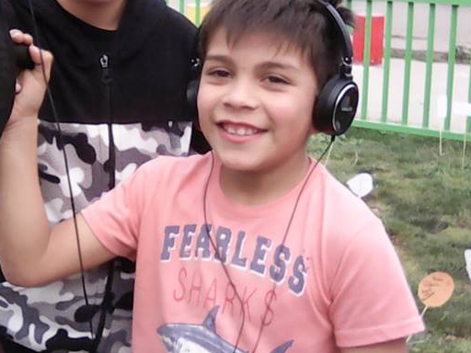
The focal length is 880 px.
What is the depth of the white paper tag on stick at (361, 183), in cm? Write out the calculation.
Edge pixels: (352, 192), (371, 175)
Physical span ≈ 8.6 cm
Apparent span = √((371 − 352)² + (192 − 175)²) = 25 px
Depth = focal length × physical span / apparent span = 880 × 8.6 / 25 = 302.7 cm
